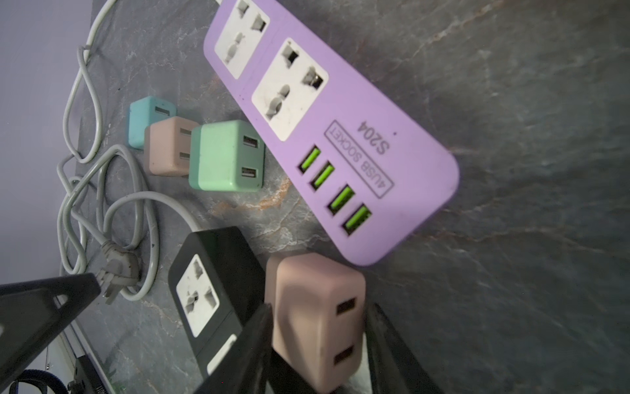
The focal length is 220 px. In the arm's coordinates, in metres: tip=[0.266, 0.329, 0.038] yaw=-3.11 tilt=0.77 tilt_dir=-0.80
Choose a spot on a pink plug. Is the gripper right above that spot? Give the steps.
Pink plug: at (317, 316)
Where the gripper would land: (315, 316)
Error right in the image ≈ 0.008 m
Error up in the image ≈ 0.006 m
Image right, in the arm's axes = (cos(yaw), sin(yaw)) = (cos(-3.11), sin(-3.11)) = (-1.000, -0.032)
Image up, in the arm's axes = (-sin(yaw), cos(yaw)) = (0.032, -1.000)
Move = error right × image right + error up × image up = 0.008 × (-1.000, -0.032) + 0.006 × (0.032, -1.000) = (-0.008, -0.006) m
Goal = tip + move = (0.266, 0.329) + (-0.008, -0.006) = (0.258, 0.323) m
Distance to move = √((-0.008)² + (-0.006)²) = 0.010 m
Lined up (within 0.02 m)? 0.010 < 0.02, so yes
